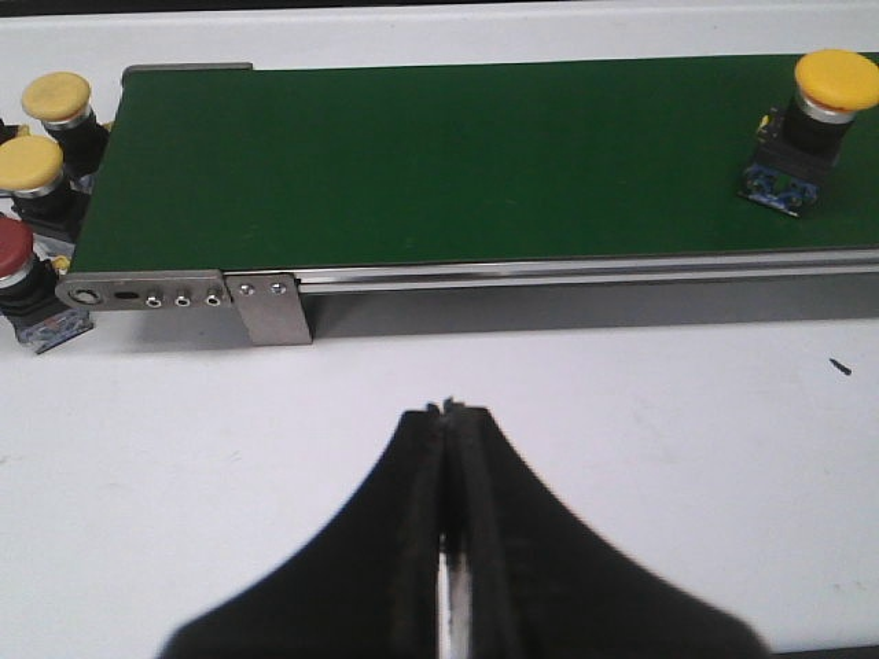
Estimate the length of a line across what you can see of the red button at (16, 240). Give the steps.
Actual size ~ 2.7 cm
Edge pixels: (16, 221), (16, 272)
Size in pixels = 272 - 221 = 51 px
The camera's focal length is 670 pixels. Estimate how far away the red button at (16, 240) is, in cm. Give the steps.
Distance from the camera = focal length * actual size / size in pixels = 670 * 2.7 / 51 = 35.5 cm
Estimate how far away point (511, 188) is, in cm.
36.1
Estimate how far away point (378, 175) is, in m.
0.36
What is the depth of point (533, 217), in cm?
35.0
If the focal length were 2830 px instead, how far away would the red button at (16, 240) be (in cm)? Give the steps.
Distance from the camera = focal length * actual size / size in pixels = 2830 * 2.7 / 51 = 149.8 cm
